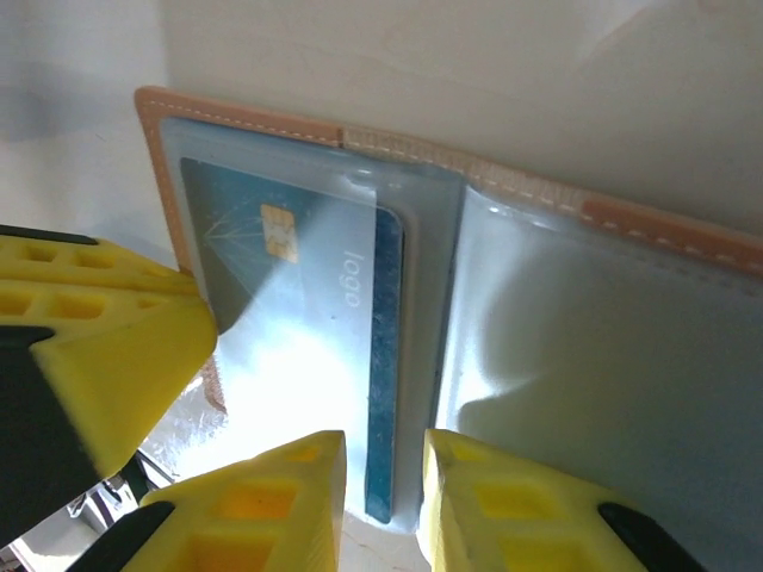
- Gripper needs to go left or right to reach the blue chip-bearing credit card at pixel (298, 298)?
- Left, as far as I can tell.
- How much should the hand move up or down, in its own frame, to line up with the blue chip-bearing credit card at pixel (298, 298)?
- It's 2.6 centimetres up in the gripper's frame.
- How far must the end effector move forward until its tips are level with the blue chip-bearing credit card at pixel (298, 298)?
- 1.7 centimetres ahead.
